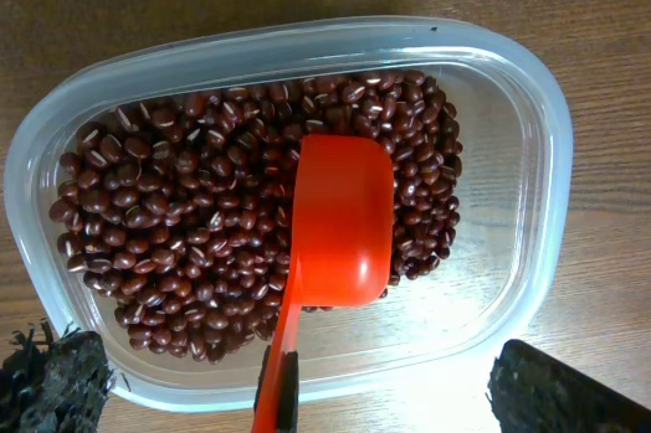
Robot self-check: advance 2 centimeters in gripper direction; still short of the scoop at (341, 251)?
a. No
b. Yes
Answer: b
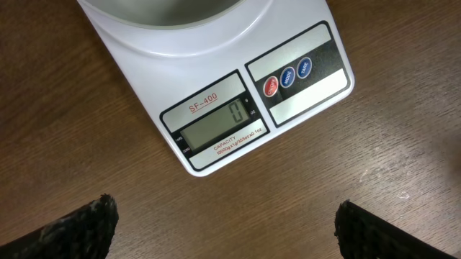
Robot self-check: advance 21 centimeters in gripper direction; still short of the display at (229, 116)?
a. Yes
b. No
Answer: b
